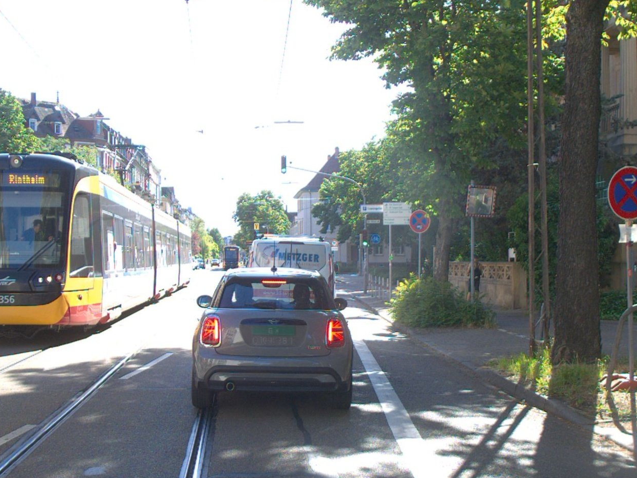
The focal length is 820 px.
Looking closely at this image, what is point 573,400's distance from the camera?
9.54 meters

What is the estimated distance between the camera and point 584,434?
26.4 feet

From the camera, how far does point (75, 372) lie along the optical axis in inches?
437

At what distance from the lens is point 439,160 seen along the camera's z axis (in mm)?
20727

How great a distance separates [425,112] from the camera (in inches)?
777

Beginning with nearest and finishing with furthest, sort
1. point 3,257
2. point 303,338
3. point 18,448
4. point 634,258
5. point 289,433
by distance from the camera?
point 18,448
point 289,433
point 303,338
point 3,257
point 634,258

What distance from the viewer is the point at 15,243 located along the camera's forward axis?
15610 mm

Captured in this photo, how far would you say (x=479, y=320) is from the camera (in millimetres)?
19719

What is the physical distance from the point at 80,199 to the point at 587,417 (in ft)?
34.1

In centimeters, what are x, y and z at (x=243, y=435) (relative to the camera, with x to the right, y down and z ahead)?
(-73, 182, 796)

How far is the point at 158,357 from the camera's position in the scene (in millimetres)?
13018

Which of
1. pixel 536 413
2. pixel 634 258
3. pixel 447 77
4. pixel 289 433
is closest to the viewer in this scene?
pixel 289 433

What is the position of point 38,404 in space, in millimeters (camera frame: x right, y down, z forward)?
(-3023, 1693, 8744)

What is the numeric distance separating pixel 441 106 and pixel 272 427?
13729 millimetres

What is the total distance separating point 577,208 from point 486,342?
5649mm

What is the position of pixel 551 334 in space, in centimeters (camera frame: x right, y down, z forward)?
(344, 134, 1227)

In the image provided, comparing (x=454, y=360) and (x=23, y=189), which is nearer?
(x=454, y=360)

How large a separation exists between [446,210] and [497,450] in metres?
14.4

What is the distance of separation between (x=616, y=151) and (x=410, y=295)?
11.0 meters

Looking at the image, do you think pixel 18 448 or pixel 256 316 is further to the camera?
pixel 256 316

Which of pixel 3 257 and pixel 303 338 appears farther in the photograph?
pixel 3 257

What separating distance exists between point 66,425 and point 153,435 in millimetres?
1107

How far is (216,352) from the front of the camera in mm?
8281
